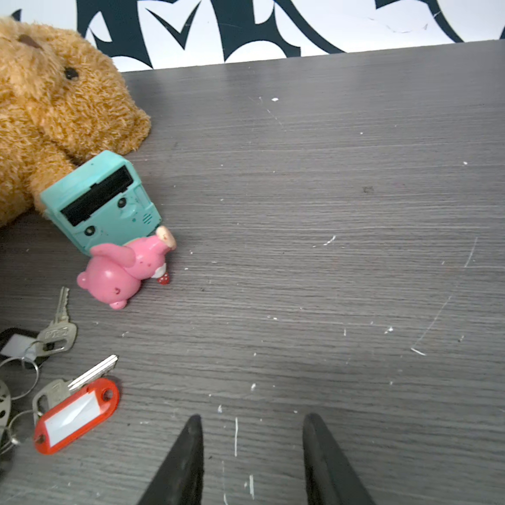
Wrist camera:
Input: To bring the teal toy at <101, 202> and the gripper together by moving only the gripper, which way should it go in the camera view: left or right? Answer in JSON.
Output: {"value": "left"}
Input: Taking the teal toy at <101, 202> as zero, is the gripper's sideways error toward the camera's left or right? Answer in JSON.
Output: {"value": "right"}
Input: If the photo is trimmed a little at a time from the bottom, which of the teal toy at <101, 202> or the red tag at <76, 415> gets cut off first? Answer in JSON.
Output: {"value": "the red tag"}
